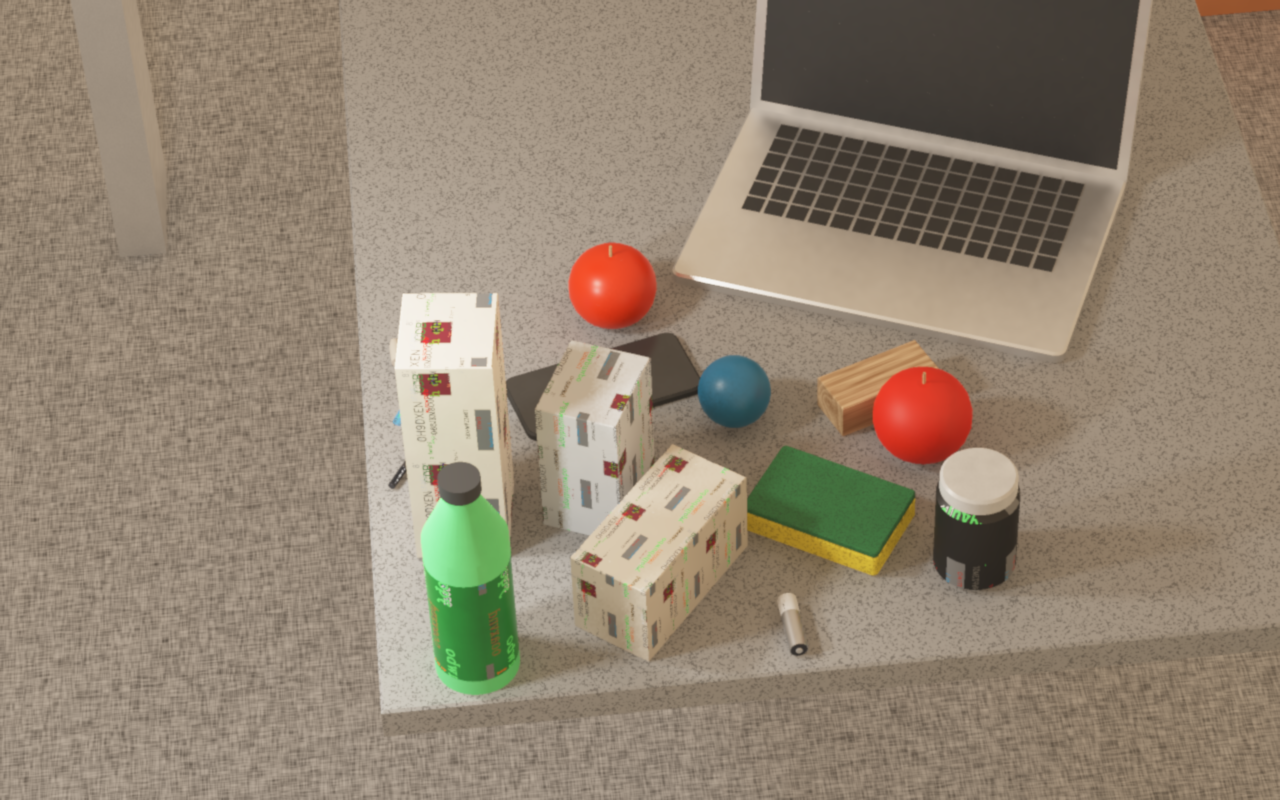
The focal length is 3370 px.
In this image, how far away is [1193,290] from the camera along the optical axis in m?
2.715

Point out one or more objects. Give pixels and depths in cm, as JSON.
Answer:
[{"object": "laptop", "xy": [929, 165], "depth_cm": 281.3}, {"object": "box", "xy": [453, 398], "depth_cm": 241.4}]

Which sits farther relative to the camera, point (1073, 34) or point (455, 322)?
point (1073, 34)

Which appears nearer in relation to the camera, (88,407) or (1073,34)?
(1073,34)

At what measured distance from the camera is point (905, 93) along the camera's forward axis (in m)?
2.818

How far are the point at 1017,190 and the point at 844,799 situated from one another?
86.9 cm

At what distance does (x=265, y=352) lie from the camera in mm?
3913

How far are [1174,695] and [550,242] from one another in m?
1.059

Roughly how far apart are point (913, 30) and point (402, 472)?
0.580m

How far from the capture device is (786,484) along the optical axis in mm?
2542

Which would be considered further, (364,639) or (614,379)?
(364,639)

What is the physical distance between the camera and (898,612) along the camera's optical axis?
2484 millimetres

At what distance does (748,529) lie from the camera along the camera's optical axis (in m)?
2.542

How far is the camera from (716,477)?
97.68 inches

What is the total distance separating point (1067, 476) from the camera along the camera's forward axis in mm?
2575

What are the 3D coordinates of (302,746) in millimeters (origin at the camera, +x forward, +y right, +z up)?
(3497, -351, -360)

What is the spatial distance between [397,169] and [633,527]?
534 millimetres

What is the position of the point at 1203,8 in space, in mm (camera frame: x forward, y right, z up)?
(4278, 716, 497)
